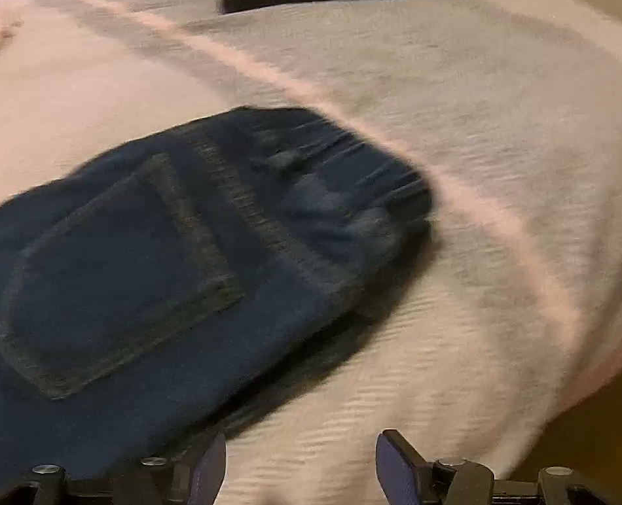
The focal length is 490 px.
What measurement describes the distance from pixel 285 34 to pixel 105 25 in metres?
0.324

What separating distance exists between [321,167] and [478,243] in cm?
10.5

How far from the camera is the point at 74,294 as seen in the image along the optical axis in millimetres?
251

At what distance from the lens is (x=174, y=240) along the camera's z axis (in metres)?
0.269

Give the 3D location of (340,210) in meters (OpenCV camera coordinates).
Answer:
(0.016, -0.023, 0.264)

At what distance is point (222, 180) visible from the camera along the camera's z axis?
290 millimetres

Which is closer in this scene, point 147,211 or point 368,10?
point 147,211

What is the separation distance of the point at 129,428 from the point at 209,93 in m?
0.349

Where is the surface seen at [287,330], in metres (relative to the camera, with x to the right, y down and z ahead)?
(-0.011, 0.037, 0.228)

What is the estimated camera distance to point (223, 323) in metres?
0.235

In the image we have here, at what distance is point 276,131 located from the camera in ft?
1.031

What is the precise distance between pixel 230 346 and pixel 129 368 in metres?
0.053

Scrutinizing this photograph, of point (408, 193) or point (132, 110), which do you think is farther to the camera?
point (132, 110)

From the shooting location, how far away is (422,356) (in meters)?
0.232

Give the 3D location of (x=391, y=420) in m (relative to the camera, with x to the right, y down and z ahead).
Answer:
(0.037, 0.077, 0.212)

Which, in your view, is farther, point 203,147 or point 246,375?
point 203,147

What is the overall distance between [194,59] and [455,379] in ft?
1.481

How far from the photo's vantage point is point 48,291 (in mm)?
254

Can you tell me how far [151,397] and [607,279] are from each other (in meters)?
0.287

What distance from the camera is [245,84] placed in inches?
18.12

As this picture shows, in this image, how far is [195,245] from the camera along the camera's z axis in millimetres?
266

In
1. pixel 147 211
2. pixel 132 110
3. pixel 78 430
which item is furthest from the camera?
pixel 132 110

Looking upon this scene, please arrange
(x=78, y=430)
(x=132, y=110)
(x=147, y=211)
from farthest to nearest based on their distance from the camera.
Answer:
(x=132, y=110) → (x=147, y=211) → (x=78, y=430)
